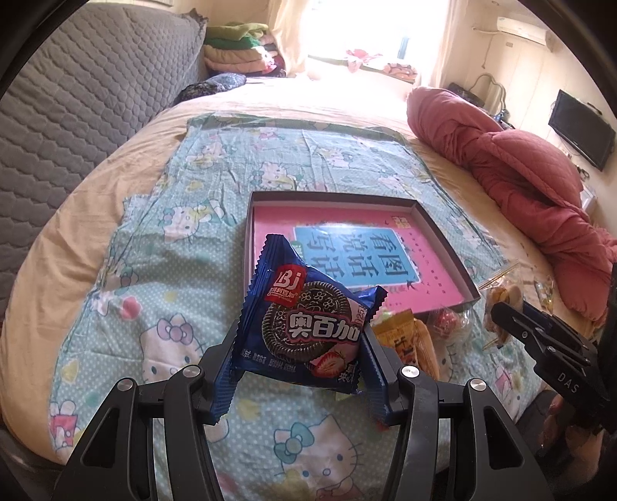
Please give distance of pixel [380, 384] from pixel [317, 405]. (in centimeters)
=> 15.0
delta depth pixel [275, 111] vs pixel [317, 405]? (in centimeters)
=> 51.1
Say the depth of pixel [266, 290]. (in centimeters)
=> 10.0
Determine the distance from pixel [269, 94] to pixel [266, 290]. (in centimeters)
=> 113.7
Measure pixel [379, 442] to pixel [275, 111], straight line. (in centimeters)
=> 89.2
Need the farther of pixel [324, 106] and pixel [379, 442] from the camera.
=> pixel [324, 106]
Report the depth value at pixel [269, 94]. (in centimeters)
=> 89.7
